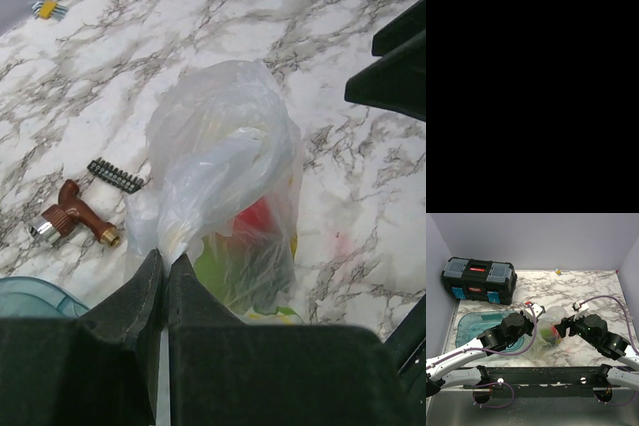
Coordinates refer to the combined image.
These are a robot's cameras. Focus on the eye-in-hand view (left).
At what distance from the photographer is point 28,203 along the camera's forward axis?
0.44 metres

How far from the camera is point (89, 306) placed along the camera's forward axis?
1.285ft

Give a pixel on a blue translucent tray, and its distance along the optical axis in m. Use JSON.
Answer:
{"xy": [10, 298], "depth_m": 0.317}

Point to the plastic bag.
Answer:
[223, 148]

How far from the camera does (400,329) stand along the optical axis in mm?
387

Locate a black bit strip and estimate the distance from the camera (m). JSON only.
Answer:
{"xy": [115, 175], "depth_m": 0.449}

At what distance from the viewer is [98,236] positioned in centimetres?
40.2

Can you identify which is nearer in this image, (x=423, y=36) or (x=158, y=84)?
(x=423, y=36)

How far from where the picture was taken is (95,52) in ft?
1.78

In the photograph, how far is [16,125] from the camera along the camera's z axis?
1.609 feet

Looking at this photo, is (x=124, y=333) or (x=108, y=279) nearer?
(x=124, y=333)

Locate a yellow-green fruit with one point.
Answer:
(214,264)

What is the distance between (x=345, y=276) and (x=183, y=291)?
1.145ft

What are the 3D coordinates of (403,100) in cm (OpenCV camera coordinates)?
(9.6, -5.7, 18.7)

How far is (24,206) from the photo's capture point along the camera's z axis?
0.44 meters

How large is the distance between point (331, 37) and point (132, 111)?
32.0 centimetres

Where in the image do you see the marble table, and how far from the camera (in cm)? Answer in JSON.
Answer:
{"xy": [400, 202], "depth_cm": 44.3}

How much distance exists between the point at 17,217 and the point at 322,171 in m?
0.39

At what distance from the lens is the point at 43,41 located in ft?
1.82

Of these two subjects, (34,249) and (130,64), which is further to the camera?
(130,64)

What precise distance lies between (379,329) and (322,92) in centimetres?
31.6

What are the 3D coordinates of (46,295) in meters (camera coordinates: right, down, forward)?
(-0.153, 0.076, 0.315)

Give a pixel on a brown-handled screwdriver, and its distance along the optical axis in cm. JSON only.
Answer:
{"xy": [77, 215], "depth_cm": 41.1}
